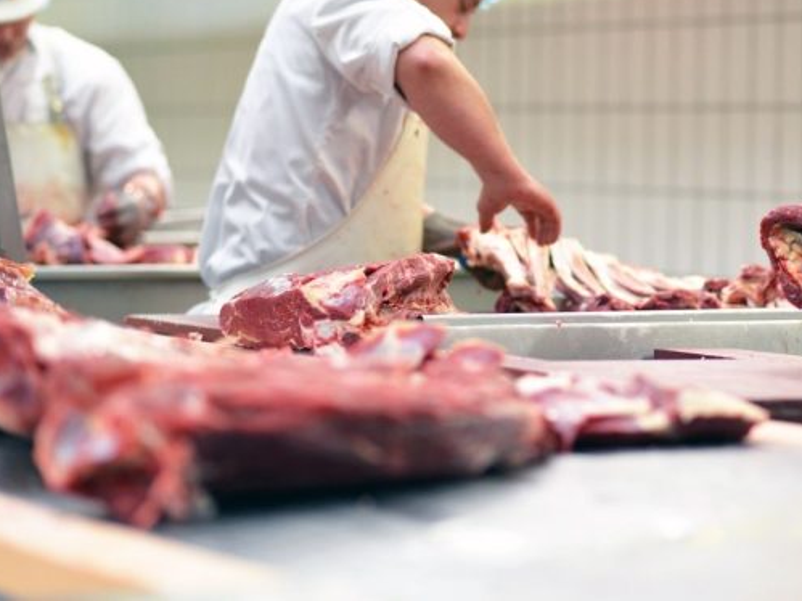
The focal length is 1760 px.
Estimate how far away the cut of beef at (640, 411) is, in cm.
203.7
